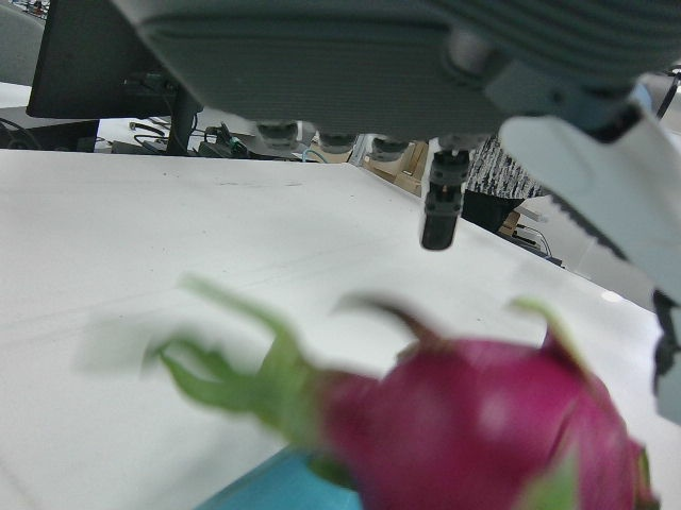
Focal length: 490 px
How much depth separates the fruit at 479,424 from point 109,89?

759 mm

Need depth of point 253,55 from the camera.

84 mm

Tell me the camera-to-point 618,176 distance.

77 mm

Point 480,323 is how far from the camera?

706 mm

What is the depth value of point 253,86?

90 mm

